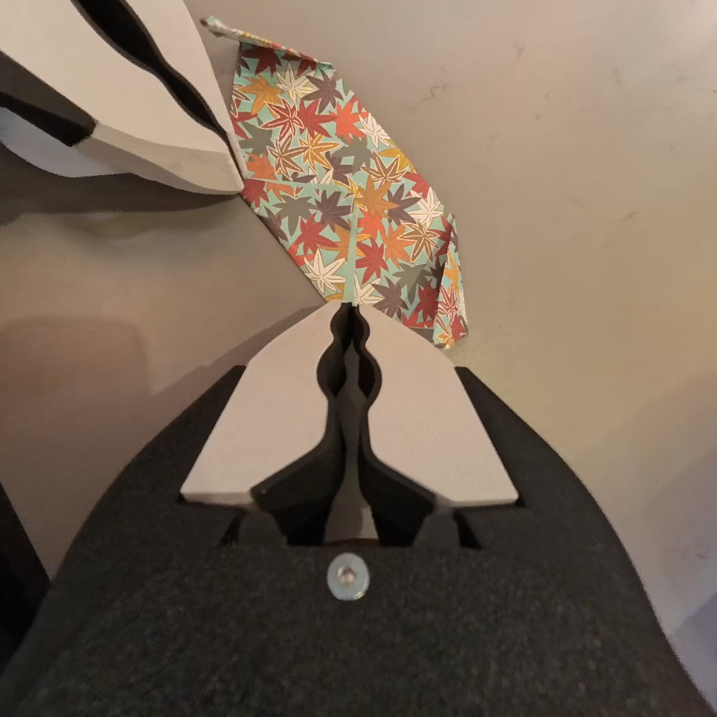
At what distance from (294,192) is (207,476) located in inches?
4.72

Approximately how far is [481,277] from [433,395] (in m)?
0.092

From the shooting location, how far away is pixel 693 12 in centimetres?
18.7

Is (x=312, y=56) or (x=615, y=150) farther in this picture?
(x=615, y=150)

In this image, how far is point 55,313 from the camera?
12.4 cm

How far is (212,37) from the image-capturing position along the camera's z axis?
137 mm

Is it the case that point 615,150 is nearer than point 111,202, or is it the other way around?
point 111,202

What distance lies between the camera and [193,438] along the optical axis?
0.243 feet

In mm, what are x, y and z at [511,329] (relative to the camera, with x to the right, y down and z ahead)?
(70, -14, 158)

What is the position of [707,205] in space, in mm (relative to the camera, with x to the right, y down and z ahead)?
(185, -82, 182)

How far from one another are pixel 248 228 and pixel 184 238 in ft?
0.082

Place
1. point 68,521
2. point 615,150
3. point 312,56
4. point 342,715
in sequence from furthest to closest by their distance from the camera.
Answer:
point 615,150 > point 312,56 > point 68,521 > point 342,715

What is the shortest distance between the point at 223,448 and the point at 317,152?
130 millimetres

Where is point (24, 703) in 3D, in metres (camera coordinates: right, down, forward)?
(-0.039, 0.040, 0.042)

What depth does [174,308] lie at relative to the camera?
132mm

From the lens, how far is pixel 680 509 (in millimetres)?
170

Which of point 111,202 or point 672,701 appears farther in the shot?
point 111,202

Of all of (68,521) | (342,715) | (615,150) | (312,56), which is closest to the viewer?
(342,715)

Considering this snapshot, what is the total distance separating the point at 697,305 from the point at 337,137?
19.7 cm

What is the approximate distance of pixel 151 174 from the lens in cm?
10.4

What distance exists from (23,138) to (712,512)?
12.41 inches

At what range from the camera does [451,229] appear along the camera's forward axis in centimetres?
15.4

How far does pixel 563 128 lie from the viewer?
168 mm
